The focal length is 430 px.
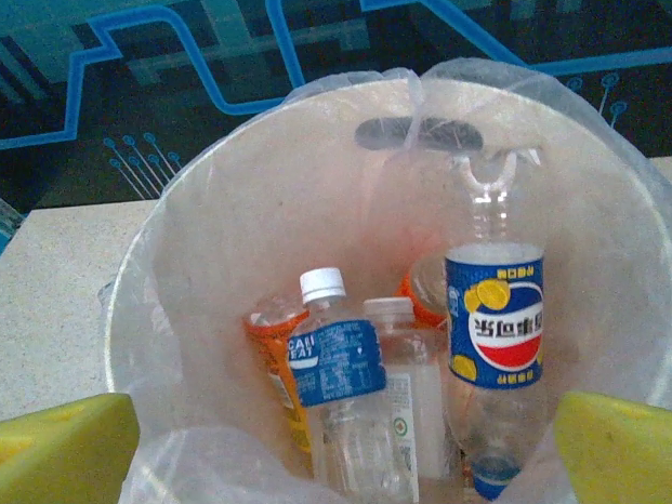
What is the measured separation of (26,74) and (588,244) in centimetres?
69.1

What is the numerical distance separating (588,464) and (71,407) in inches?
4.03

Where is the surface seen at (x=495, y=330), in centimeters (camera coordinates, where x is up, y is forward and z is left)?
(-4.5, 24.2, -9.2)

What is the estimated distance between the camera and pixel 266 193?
0.312 meters

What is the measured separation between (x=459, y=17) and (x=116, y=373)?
45.4 centimetres

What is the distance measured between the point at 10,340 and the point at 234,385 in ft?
1.728

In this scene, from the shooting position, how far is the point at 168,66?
20.96 inches

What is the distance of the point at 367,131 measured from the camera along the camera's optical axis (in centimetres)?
29.7

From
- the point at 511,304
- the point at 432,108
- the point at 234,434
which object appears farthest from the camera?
the point at 432,108

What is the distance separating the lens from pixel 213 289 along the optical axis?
30.1 centimetres

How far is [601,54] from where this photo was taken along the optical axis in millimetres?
453

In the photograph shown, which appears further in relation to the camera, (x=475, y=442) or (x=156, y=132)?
(x=156, y=132)

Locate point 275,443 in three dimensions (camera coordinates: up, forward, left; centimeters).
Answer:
(-14.8, 32.5, 4.7)

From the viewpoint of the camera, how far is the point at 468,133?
266 mm

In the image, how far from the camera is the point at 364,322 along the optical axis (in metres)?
0.274

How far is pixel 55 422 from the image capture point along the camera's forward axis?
76 mm

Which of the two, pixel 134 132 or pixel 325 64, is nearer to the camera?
pixel 325 64

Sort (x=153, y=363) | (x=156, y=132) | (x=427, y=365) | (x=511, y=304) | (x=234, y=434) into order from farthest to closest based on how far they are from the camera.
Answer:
(x=156, y=132)
(x=427, y=365)
(x=511, y=304)
(x=153, y=363)
(x=234, y=434)

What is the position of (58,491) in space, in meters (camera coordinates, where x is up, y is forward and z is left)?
(-0.040, 0.070, 0.046)

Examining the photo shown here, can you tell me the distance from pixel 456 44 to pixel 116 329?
442mm

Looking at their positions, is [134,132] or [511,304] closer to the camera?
[511,304]

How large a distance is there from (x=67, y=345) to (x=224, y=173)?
1.568 ft

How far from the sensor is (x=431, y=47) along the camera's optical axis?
470 mm
